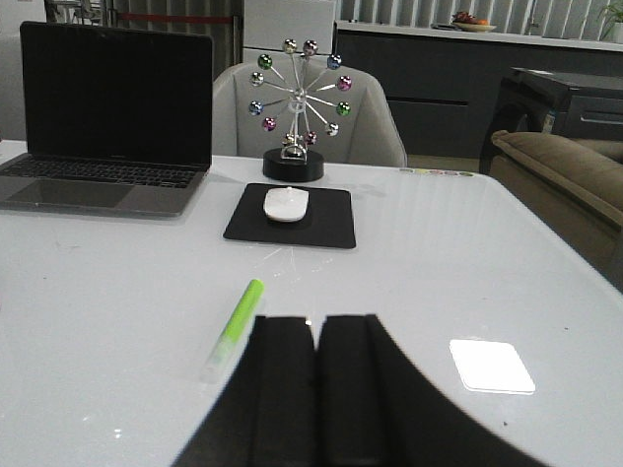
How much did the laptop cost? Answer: Can't tell from the photo.
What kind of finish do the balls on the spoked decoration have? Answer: They have a shiny, metallic finish in various colours.
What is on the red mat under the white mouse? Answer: The mat under the white mouse is black, not red.
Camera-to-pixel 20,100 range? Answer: The camera sees pixel 20,100 at a depth of 1.121 metres.
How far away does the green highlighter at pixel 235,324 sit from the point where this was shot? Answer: The distance from the camera to the green highlighter at pixel 235,324 comes out to 0.420 metres.
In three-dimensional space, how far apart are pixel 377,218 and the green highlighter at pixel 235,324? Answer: In the real scene, pixel 377,218 and the green highlighter at pixel 235,324 are separated by 0.322 metres, point to point.
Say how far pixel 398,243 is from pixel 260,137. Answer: The 3D distance between pixel 398,243 and pixel 260,137 comes to 0.550 metres.
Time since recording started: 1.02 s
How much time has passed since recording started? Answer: 1.02 s have passed since recording started.
